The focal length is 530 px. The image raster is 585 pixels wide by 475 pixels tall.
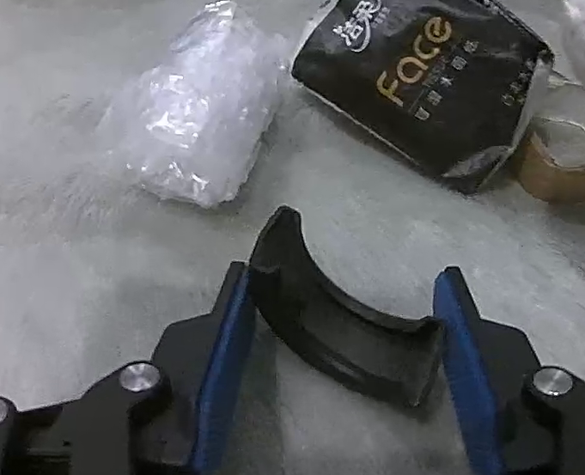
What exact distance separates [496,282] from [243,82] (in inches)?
3.55

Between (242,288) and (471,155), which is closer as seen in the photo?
(242,288)

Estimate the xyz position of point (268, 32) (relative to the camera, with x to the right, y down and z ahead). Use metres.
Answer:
(-0.011, -0.081, 0.199)

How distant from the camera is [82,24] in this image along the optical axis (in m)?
0.190

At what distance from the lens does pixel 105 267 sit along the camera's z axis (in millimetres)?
133

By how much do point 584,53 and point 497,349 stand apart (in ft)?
0.195

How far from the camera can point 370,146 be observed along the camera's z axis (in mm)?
169

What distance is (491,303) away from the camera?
13.9 cm

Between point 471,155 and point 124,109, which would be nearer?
point 124,109

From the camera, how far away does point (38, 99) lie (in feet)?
0.535

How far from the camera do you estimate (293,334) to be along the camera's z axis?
12.1 cm

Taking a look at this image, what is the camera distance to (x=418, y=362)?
115mm

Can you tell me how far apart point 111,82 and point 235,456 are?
0.419 ft

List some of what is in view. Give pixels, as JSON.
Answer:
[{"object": "brown tape roll", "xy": [572, 161]}]

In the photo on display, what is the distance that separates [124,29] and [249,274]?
129 mm

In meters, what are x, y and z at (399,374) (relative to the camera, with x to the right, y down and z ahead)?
(0.023, 0.031, 0.115)

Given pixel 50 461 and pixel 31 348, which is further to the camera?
pixel 31 348

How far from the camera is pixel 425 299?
0.454 ft
